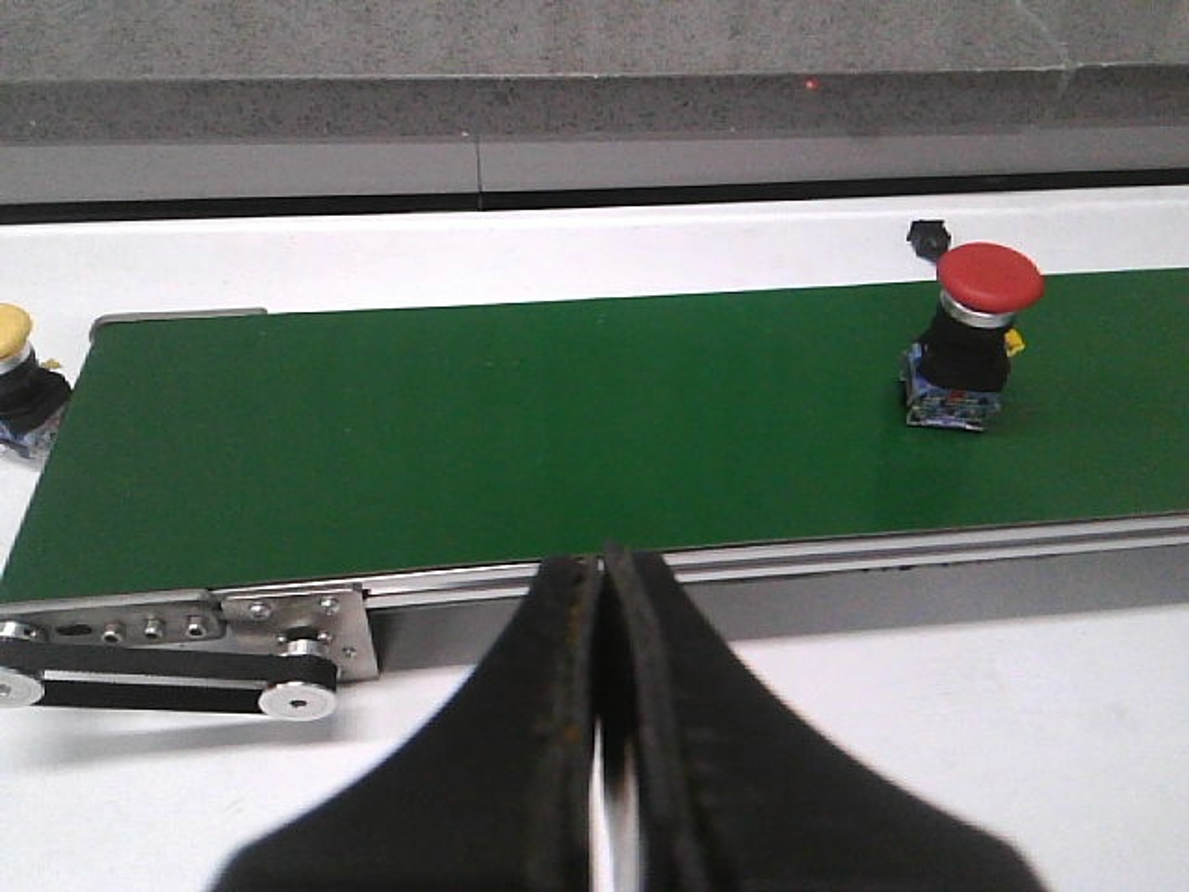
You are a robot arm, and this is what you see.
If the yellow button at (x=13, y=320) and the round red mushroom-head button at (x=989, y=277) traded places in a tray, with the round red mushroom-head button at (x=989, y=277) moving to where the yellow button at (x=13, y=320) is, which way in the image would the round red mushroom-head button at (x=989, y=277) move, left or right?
Left
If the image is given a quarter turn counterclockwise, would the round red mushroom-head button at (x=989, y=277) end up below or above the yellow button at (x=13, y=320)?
Above
